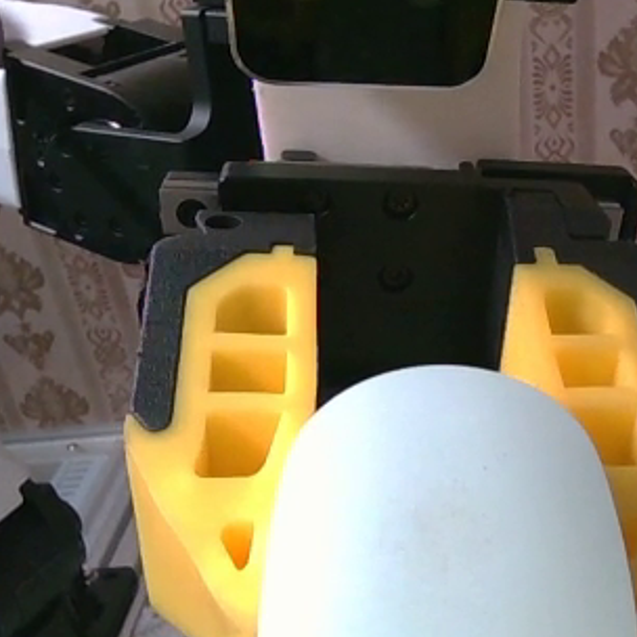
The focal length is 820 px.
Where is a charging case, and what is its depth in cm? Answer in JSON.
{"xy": [445, 583], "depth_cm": 8.0}
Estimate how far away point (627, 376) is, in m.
0.129
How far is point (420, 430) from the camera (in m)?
0.091
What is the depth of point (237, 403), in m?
0.116
